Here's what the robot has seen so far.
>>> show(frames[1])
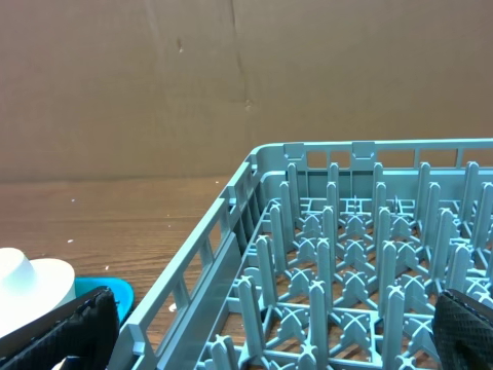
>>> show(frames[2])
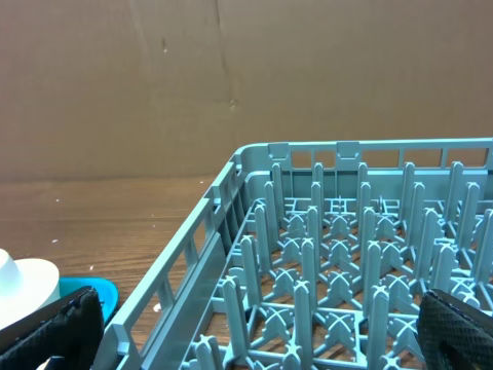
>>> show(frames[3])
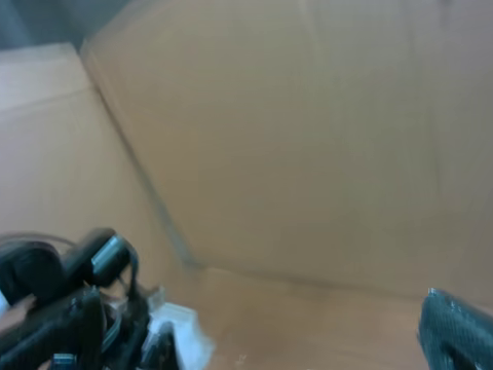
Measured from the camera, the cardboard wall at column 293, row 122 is 62.0 cm away.
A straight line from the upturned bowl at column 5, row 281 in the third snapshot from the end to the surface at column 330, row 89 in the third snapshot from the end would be 49.2 cm long.
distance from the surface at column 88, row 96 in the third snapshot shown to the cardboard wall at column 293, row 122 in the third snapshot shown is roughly 64.6 cm
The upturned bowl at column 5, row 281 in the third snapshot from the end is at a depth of 30.5 cm.
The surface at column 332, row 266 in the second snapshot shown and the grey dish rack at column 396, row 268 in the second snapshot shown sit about 6.9 cm from each other.
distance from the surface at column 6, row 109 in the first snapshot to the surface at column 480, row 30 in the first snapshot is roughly 86.6 cm
